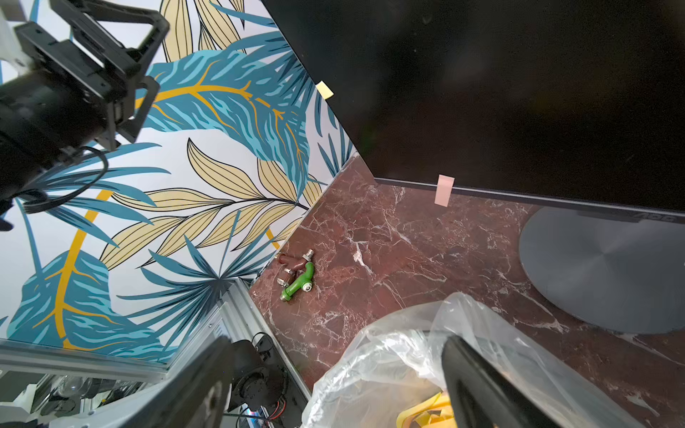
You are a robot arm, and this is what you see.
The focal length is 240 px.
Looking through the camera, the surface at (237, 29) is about 50.2 centimeters away.
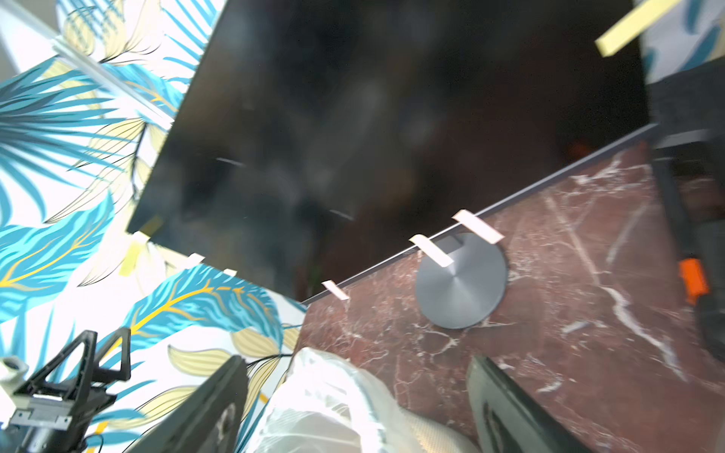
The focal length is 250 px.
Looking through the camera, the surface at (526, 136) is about 26.0 centimeters away.
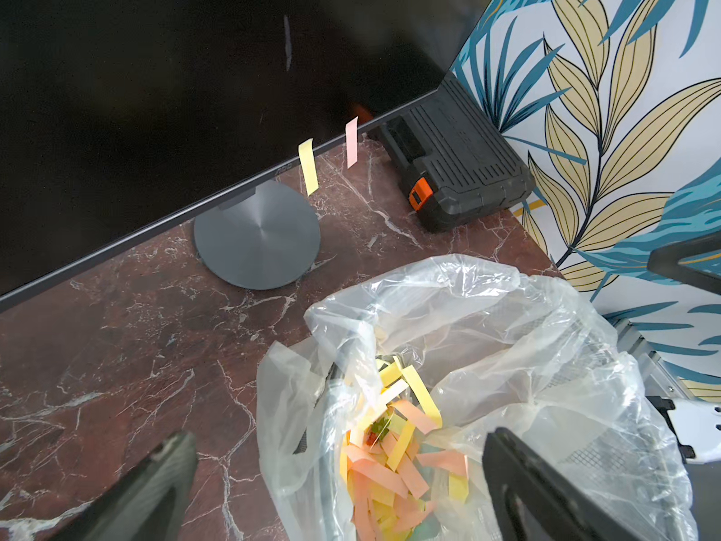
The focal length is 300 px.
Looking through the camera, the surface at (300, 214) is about 51.8 centimeters away.
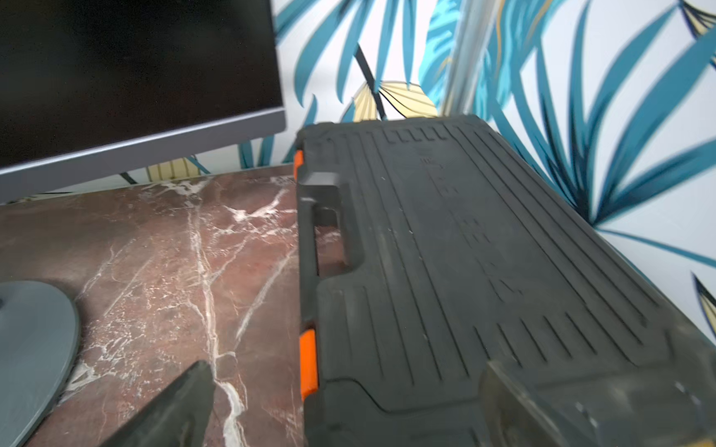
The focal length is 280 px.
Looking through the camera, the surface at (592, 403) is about 17.0 centimeters away.
